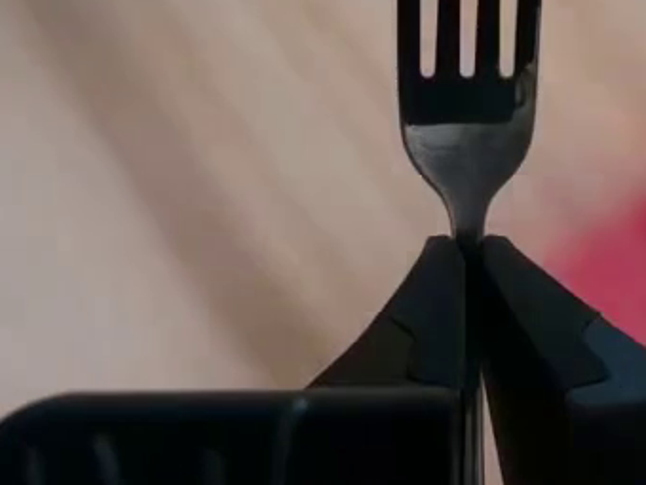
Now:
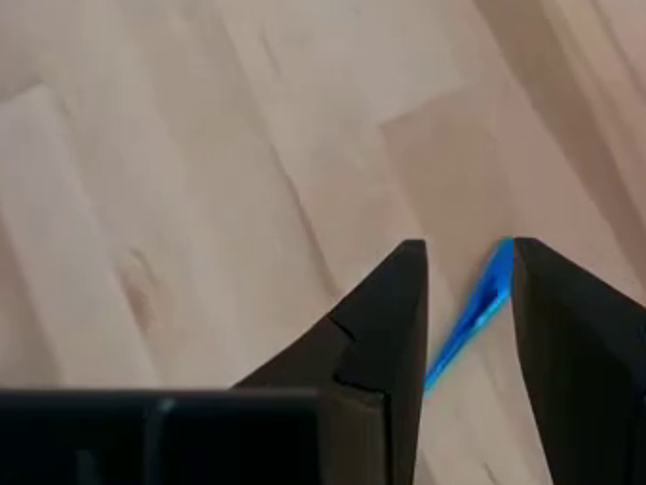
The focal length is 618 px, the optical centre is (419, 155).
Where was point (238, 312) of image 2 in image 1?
out of view
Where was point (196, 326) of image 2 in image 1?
out of view
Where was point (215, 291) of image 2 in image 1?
out of view
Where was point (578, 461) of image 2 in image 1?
on the gripper
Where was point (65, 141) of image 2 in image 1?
out of view
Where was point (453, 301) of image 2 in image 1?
out of view
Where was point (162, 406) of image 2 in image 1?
on the gripper
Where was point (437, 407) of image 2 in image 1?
out of view
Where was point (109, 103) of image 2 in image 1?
out of view
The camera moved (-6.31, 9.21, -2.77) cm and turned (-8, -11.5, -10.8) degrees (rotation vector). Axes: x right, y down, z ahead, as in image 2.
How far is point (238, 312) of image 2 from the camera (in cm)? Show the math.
Same point in image 1: out of view, so can't triangulate
Depth: about 27.9 cm
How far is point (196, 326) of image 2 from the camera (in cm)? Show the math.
Same point in image 1: out of view, so can't triangulate
Depth: about 27.9 cm
